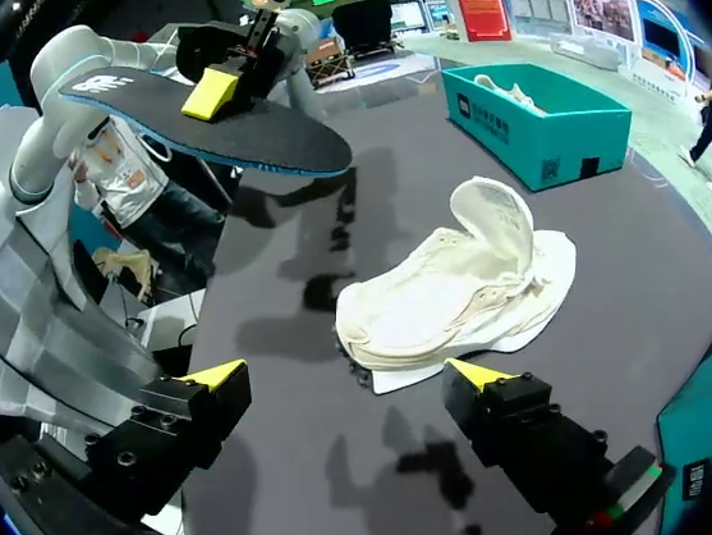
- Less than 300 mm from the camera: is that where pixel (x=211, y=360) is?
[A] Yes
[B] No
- [B]
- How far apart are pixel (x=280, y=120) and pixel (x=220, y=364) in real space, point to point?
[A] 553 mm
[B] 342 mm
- [B]
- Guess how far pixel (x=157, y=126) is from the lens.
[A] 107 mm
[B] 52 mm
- [A]
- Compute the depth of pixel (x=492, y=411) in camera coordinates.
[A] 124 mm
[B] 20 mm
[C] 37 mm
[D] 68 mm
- [D]
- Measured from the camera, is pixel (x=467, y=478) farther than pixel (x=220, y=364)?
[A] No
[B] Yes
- [A]
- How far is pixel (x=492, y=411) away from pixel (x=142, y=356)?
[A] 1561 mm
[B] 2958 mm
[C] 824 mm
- [C]
